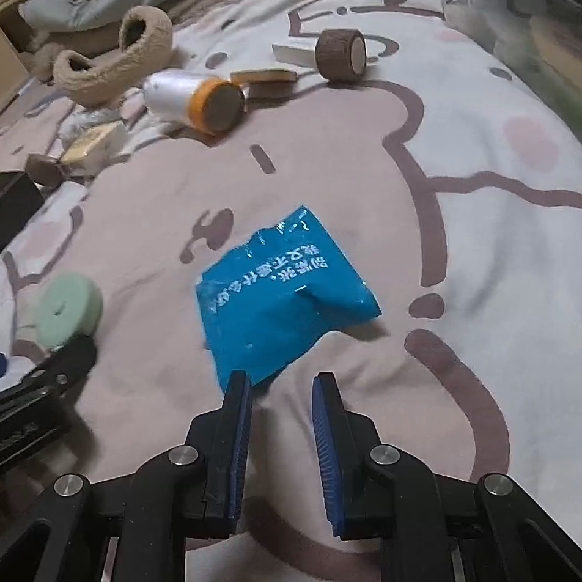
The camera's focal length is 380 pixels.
If a depth image from this camera shows near things brighter, would the brown tape roll located at (342,56) appear darker than the blue foil packet located at (284,288)? Yes
If y increases upward from the bottom of the image, is the y of the brown tape roll located at (342,56) minus the y of the blue foil packet located at (284,288) negative or positive? Positive
If this photo were flipped upside down, would the blue foil packet located at (284,288) appear above the brown tape roll located at (342,56)? Yes
